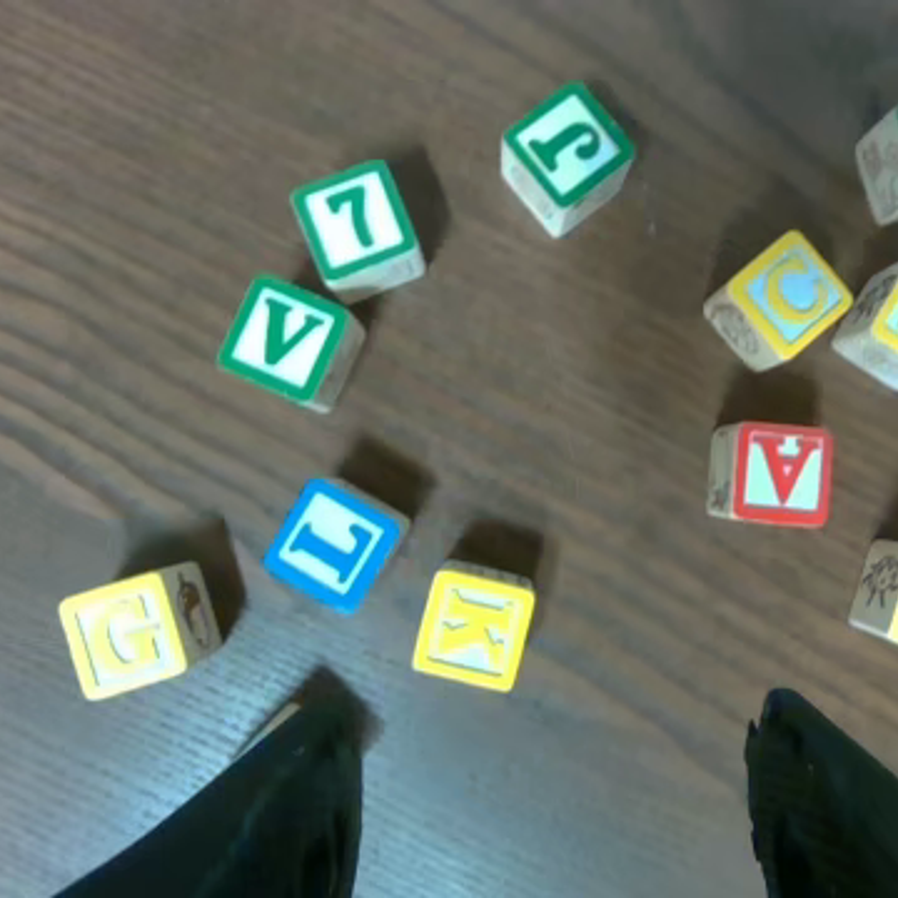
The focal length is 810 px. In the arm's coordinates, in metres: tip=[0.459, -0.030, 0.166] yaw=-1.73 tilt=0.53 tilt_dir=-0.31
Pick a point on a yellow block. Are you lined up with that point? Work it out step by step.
Yellow block: at (480, 599)
Going straight down, the gripper lands at: (501, 598)
Gap right in the image ≈ -0.006 m
Gap up in the image ≈ 0.000 m
Image right, in the arm's axes = (cos(yaw), sin(yaw)) = (cos(-1.73), sin(-1.73)) = (-0.159, -0.987)
Image up, in the arm's axes = (-sin(yaw), cos(yaw)) = (0.987, -0.159)
Move = gap right × image right + gap up × image up = -0.006 × (-0.159, -0.987) + 0.000 × (0.987, -0.159) = (0.001, 0.006) m
New position = tip + move = (0.459, -0.030) + (0.001, 0.006) = (0.460, -0.024) m
Distance to move = √(0.001² + 0.006²) = 0.006 m
Lined up (within 0.02 m)? 0.006 < 0.02, so yes
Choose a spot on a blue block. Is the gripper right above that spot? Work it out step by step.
Blue block: at (335, 545)
Going straight down, the gripper lands at: (501, 598)
Gap right in the image ≈ -0.048 m
Gap up in the image ≈ 0.016 m
Image right, in the arm's axes = (cos(yaw), sin(yaw)) = (cos(-1.73), sin(-1.73)) = (-0.159, -0.987)
Image up, in the arm's axes = (-sin(yaw), cos(yaw)) = (0.987, -0.159)
Move = gap right × image right + gap up × image up = -0.048 × (-0.159, -0.987) + 0.016 × (0.987, -0.159) = (0.023, 0.045) m
New position = tip + move = (0.459, -0.030) + (0.023, 0.045) = (0.482, 0.015) m
Distance to move = √(0.023² + 0.045²) = 0.051 m
Lined up (within 0.02 m)? 0.051 ≥ 0.02, so no
